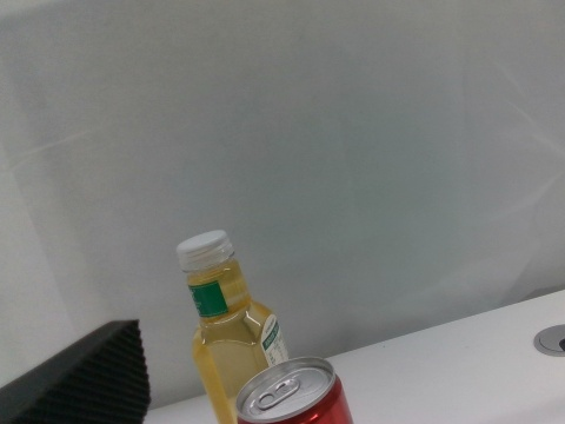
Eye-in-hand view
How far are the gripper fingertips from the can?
About 6.3 in.
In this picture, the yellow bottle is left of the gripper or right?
Left.
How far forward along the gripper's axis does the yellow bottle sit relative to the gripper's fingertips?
About 9.7 in.
